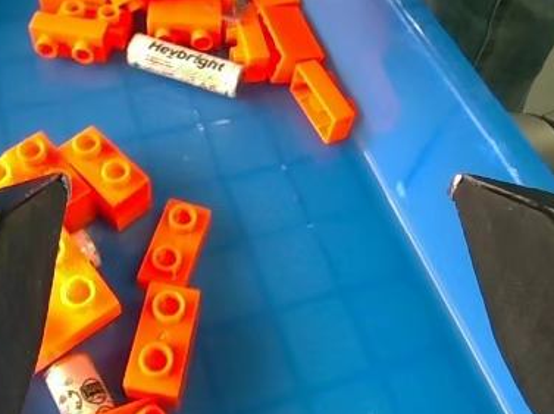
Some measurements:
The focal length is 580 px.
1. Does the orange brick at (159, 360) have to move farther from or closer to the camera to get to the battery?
Farther
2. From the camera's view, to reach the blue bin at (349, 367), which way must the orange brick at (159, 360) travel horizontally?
Right
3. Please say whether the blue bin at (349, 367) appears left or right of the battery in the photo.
Right
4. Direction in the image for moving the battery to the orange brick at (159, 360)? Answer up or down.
Down
